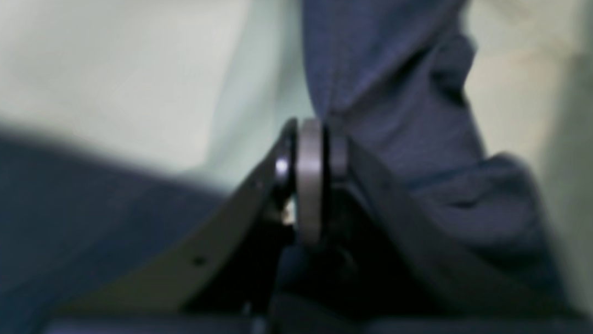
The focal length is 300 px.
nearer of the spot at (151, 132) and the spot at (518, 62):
spot at (151, 132)
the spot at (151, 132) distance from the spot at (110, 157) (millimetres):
21
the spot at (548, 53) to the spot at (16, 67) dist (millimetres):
321
